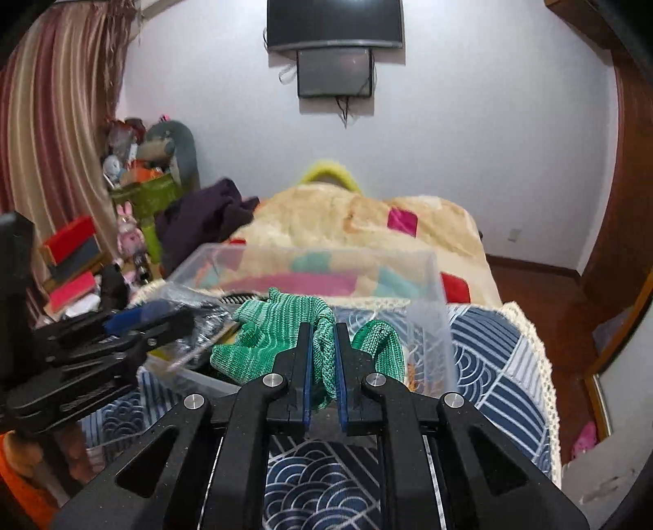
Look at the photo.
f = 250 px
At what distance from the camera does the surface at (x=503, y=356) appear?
about 17.3 centimetres
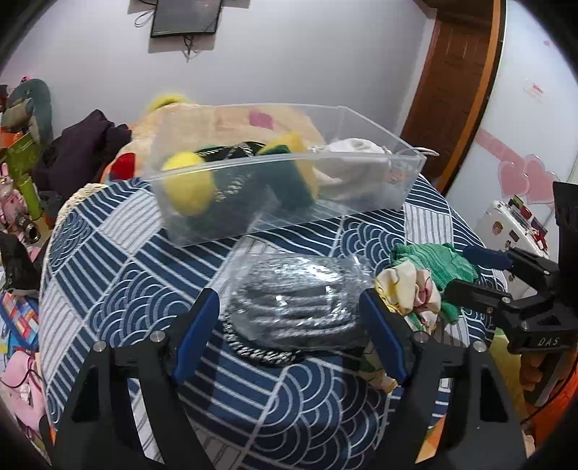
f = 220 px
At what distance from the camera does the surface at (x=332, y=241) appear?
about 19.6 centimetres
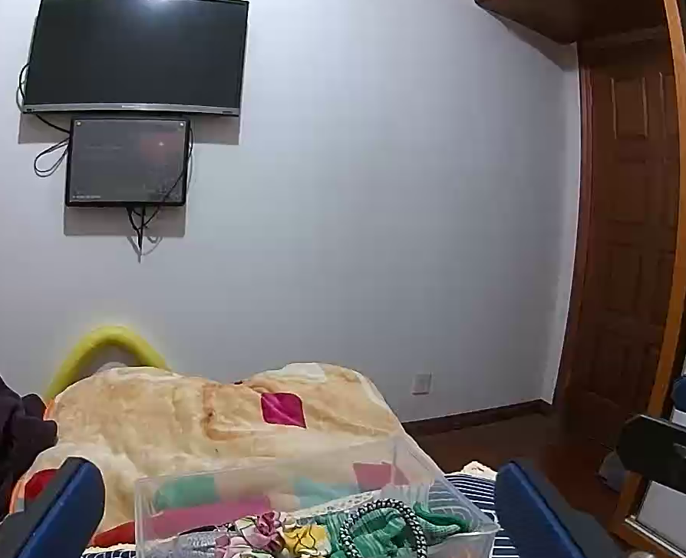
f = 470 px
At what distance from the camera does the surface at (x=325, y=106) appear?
about 168.7 centimetres
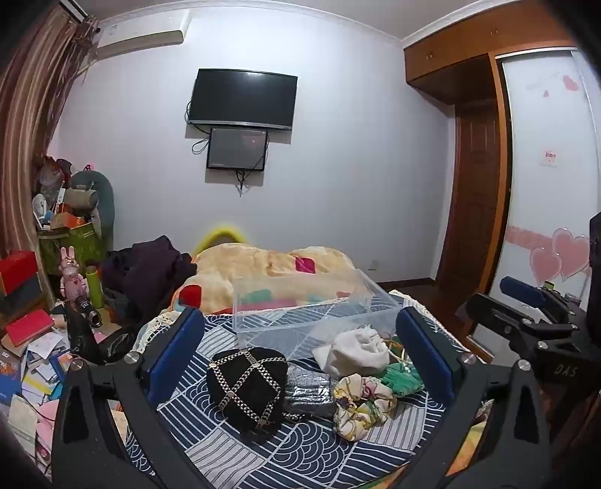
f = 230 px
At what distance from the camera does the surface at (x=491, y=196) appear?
about 152.5 centimetres
